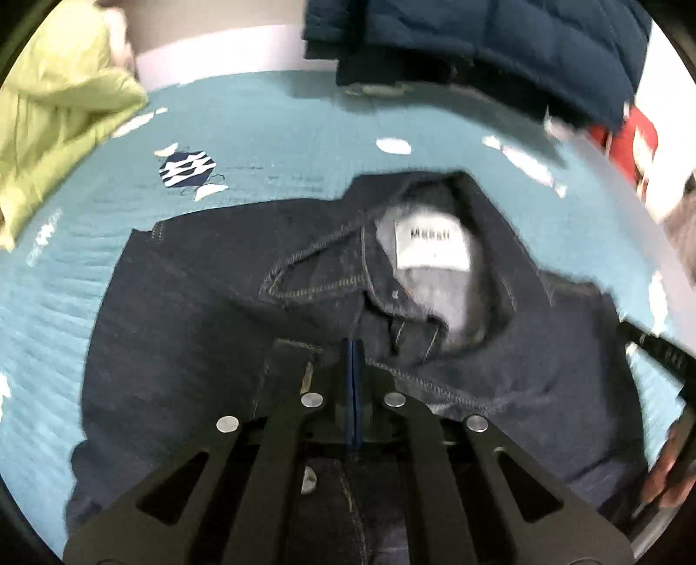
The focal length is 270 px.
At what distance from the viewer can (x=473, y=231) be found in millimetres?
198

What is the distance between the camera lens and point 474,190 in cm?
22.1

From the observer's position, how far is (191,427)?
0.103m

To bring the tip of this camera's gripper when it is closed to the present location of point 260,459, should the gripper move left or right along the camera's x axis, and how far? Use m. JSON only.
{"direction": "left", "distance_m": 0.021}

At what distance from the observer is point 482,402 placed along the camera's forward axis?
0.106m

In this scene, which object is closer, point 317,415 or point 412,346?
point 317,415

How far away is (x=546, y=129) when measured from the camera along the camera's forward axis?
508mm

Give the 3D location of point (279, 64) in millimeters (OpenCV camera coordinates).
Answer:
(-174, -544, 493)

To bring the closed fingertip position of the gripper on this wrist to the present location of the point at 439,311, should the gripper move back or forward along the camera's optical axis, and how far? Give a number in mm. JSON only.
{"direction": "forward", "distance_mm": 40}

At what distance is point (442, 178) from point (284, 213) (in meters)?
0.143

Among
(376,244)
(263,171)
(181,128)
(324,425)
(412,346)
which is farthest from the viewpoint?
(181,128)

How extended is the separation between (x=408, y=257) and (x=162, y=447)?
201mm

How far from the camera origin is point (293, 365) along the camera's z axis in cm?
13.5

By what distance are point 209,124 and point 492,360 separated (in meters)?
0.449

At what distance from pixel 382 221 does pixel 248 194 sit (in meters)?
0.129

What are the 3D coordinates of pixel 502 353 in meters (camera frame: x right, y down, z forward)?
(0.080, 0.039, 0.118)

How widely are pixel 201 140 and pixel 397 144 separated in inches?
10.57

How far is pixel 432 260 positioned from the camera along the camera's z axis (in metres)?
0.190

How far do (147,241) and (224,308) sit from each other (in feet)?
0.307

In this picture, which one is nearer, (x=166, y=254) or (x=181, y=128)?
(x=166, y=254)

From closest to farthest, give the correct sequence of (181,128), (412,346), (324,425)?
(324,425), (412,346), (181,128)

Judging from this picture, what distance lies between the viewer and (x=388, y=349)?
14.8 cm

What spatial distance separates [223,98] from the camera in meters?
0.384

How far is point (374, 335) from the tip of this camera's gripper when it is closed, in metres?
0.027

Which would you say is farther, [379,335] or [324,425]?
[379,335]

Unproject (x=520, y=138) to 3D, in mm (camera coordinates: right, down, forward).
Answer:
(366, -300, 422)

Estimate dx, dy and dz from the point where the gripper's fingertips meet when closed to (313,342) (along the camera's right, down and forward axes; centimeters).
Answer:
(-1.9, 0.1, 1.5)
